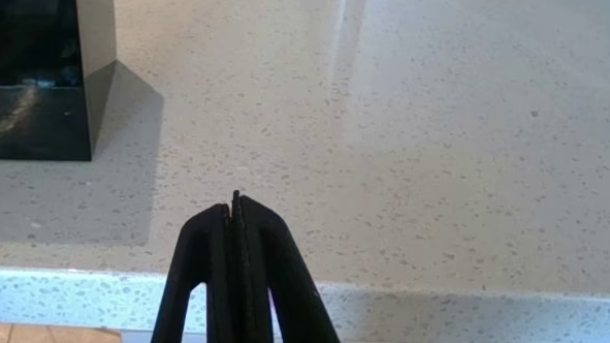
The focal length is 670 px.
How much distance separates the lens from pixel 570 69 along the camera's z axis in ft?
1.68

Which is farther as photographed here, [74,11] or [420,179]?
[420,179]

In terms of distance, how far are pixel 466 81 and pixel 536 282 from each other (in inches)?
7.32

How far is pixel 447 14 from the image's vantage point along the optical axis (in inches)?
22.23

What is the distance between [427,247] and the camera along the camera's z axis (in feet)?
1.13

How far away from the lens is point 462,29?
54.7 cm

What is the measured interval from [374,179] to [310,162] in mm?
37

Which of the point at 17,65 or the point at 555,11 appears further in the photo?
the point at 555,11

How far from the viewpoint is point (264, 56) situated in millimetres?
484

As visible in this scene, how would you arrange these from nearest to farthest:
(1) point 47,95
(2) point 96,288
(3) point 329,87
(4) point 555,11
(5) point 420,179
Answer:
(2) point 96,288 < (1) point 47,95 < (5) point 420,179 < (3) point 329,87 < (4) point 555,11

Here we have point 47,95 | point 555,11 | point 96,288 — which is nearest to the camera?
point 96,288

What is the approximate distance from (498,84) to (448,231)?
6.47 inches

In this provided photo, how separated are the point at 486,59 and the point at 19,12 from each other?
13.04 inches

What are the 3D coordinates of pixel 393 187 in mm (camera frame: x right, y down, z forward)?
(46, 10, 380)

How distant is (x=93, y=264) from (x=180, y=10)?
288 millimetres

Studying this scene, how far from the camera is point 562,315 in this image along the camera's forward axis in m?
0.33

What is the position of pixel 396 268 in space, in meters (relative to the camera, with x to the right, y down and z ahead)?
(0.042, 0.047, 0.330)

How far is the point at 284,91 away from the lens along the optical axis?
17.69 inches

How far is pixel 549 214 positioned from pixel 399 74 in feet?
0.50

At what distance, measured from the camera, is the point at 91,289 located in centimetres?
29.8

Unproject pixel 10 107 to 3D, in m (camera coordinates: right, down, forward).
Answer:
(-0.157, -0.035, 0.337)

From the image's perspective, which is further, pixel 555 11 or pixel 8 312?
pixel 555 11

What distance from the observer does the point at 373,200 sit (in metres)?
0.37
